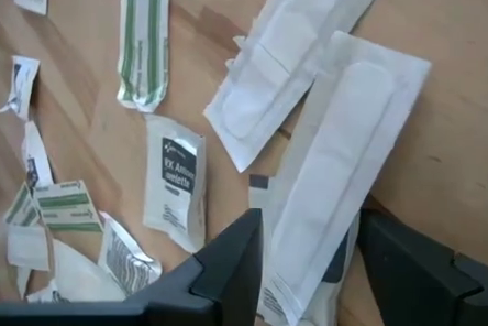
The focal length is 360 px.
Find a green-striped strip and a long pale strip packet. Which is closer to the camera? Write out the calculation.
Green-striped strip: at (77, 199), depth ≈ 22.8 cm
Long pale strip packet: at (370, 79), depth ≈ 10.1 cm
Compare the depths: 10.1 < 22.8
Closer to the camera: long pale strip packet
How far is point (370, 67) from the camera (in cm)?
10.2
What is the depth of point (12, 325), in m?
0.03
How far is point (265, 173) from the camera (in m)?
0.14
